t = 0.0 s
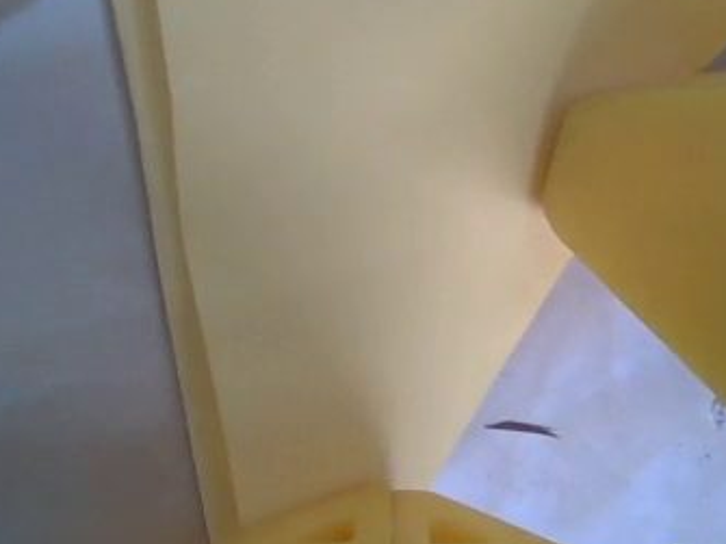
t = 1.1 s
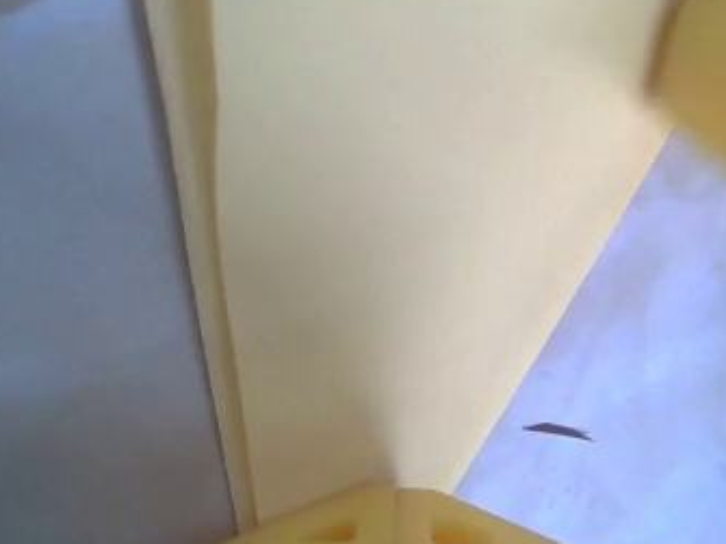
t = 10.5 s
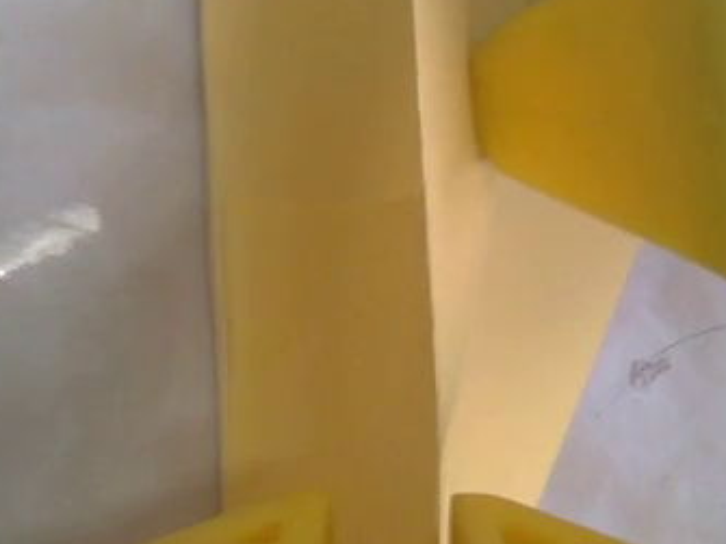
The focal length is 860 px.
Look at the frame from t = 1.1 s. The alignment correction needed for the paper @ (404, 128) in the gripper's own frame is 0.1 centimetres right and 4.5 centimetres up.
